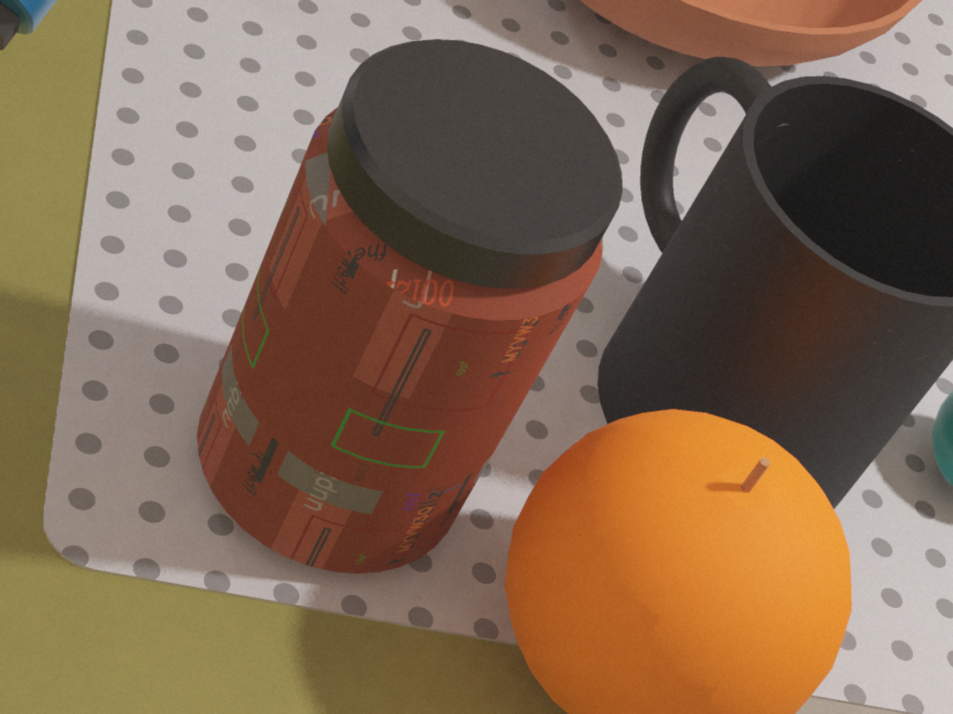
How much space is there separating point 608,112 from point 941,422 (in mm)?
153

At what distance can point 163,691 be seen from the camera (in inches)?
18.78

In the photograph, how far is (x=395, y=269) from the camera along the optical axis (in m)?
0.437

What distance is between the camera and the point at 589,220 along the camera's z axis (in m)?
0.442

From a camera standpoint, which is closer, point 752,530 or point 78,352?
point 752,530

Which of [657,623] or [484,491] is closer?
[657,623]

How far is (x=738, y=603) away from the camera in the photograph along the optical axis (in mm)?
460

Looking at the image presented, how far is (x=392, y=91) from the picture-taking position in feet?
1.466

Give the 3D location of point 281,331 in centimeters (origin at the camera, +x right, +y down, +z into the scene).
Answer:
(-4.4, -0.6, 46.6)

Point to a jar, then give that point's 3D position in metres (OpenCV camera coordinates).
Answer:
(406, 303), at (-0.015, -0.011, 0.438)

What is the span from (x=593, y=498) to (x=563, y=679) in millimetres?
43

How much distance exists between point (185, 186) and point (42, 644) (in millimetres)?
159

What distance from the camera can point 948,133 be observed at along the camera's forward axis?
55.7 cm

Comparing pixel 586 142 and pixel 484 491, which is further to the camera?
pixel 484 491

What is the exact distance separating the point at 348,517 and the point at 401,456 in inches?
1.02

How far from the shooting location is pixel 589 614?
0.466 meters

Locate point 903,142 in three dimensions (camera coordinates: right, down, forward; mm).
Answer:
(116, -58, 566)

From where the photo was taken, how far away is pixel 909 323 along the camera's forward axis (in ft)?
1.677
